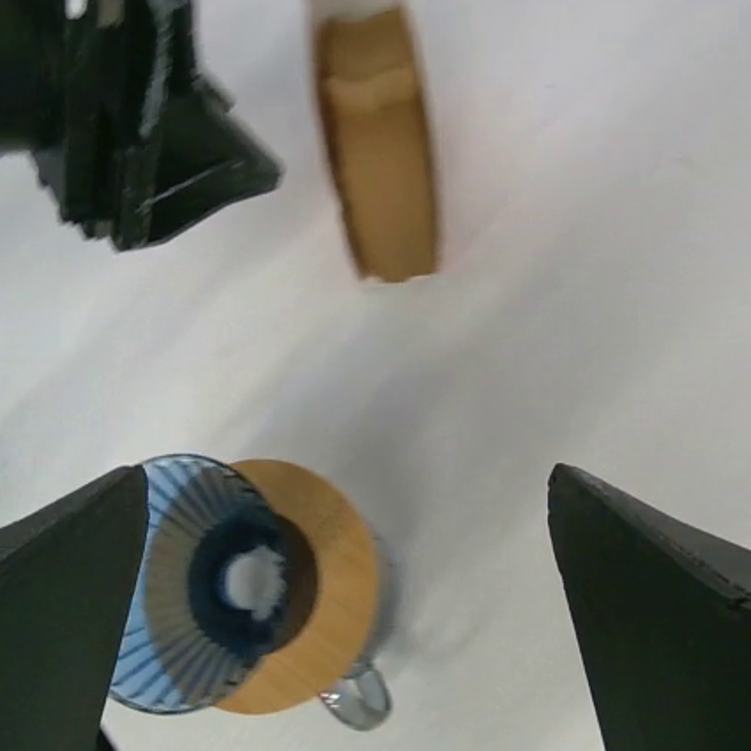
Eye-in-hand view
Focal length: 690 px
Fingertips to the filter near (x=211, y=592): how far, in millimetres?
205 mm
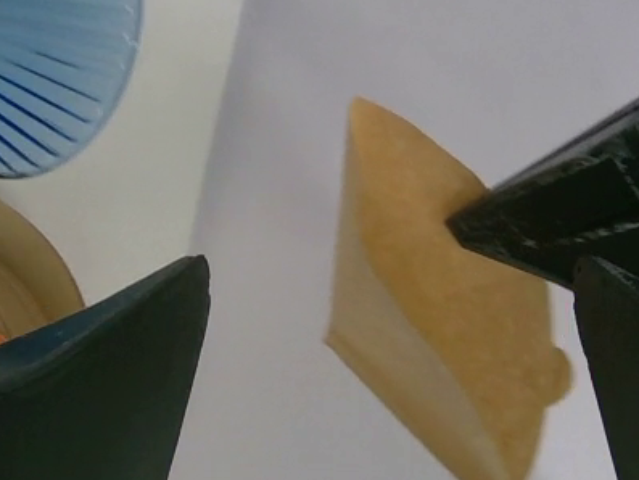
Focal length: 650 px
Fingertips to the filter: how far, in millimetres?
144 mm
